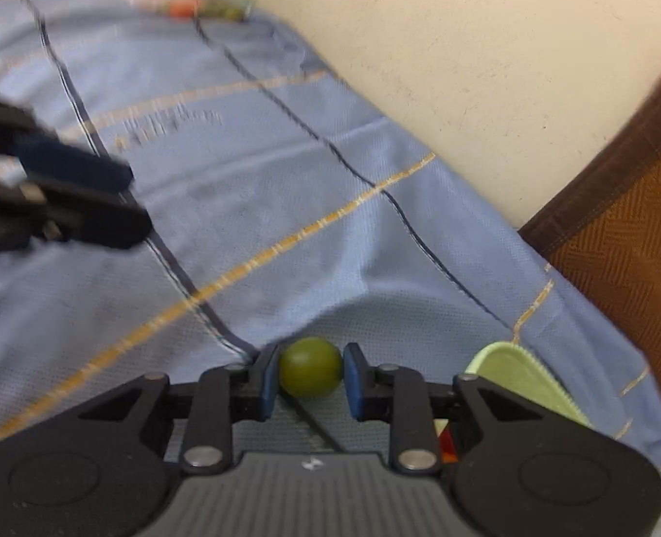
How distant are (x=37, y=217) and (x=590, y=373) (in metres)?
0.36

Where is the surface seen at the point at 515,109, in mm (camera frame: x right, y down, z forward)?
(163, -138, 266)

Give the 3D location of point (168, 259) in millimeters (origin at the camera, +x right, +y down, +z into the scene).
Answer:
(-85, -5, 177)

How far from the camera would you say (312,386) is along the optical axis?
14.0 centimetres

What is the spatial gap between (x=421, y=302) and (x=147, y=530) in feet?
0.66

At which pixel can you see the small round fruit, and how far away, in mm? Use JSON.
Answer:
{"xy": [311, 366], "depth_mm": 139}

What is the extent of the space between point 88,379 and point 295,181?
0.18 metres

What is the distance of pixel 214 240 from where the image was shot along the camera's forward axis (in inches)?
7.66

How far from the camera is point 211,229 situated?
197mm

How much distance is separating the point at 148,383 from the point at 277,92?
0.30 meters

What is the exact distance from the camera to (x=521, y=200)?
11.91 inches

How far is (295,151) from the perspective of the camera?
0.870 ft

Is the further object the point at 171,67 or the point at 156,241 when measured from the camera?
the point at 171,67

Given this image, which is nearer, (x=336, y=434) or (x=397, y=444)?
(x=397, y=444)

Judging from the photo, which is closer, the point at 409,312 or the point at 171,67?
the point at 409,312

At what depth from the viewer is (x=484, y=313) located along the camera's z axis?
9.48 inches

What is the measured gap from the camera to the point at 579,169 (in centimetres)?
24.9

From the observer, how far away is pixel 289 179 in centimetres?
24.5
